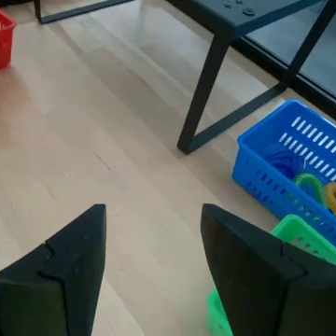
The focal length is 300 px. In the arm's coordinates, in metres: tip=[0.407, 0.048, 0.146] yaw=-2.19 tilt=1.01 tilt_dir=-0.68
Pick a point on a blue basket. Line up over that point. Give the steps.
Blue basket: pixel (325, 182)
Going straight down, the gripper lands at: (122, 314)
Gap right in the image ~ 0.228 m
Gap up in the image ~ 0.140 m
Image right, in the arm's axes = (cos(yaw), sin(yaw)) = (cos(-2.19), sin(-2.19)) = (-0.580, -0.814)
Image up, in the arm's axes = (-sin(yaw), cos(yaw)) = (0.814, -0.580)
Move = gap right * image right + gap up * image up = 0.228 * (-0.580, -0.814) + 0.140 * (0.814, -0.580) = (-0.018, -0.267) m
Target = tip + move = (0.407, 0.048) + (-0.018, -0.267) = (0.389, -0.219) m
Length of the move = sqrt((-0.018)**2 + (-0.267)**2) = 0.268 m
Lined up already (within 0.02 m)? 0.268 >= 0.02, so no
